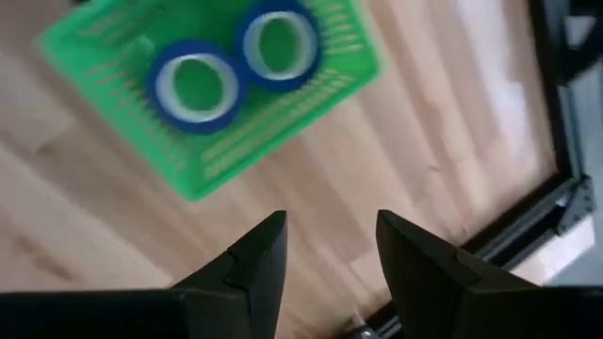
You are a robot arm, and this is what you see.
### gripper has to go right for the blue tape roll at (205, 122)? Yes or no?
no

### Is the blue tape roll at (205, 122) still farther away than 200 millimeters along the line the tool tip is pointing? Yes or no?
no

